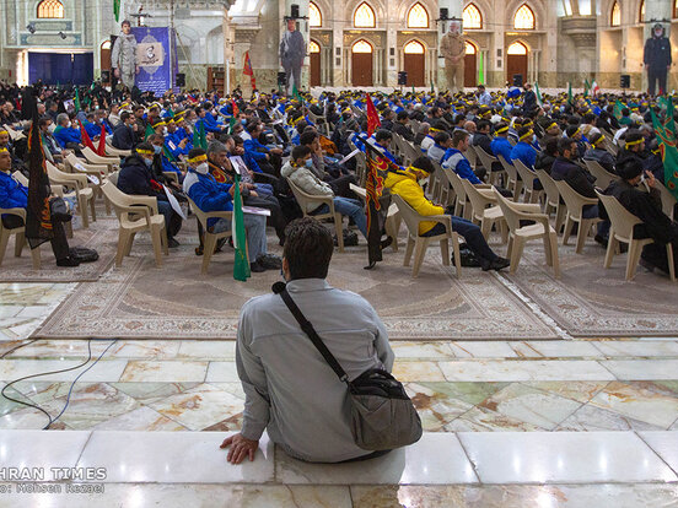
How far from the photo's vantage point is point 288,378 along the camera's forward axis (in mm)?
3359

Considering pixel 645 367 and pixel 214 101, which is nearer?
pixel 645 367

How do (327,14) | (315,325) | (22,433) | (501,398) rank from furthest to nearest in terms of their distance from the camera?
(327,14) > (501,398) > (22,433) > (315,325)

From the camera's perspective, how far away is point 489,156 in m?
12.0

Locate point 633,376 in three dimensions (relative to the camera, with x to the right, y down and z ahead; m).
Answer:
(1.67, 0.69, 5.11)

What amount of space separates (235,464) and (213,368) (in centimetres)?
165

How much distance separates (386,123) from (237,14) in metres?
23.8

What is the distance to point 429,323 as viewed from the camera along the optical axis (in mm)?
6277

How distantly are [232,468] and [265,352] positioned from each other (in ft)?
1.85

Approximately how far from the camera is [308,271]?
332cm

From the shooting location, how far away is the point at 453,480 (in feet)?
11.6

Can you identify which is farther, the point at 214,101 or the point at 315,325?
the point at 214,101

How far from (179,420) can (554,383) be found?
6.73ft

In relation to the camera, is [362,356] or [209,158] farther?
[209,158]

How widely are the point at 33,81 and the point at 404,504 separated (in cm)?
4327

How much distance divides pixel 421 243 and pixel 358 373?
436cm

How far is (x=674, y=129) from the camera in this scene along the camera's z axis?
1390 centimetres

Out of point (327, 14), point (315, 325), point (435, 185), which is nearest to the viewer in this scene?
point (315, 325)

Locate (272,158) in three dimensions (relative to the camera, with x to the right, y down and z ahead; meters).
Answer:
(-0.85, -1.21, 11.49)

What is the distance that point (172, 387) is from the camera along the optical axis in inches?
193

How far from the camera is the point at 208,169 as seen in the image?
801cm

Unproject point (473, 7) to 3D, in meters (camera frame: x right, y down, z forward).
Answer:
(6.60, -12.08, 44.25)

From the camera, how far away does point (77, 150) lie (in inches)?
554
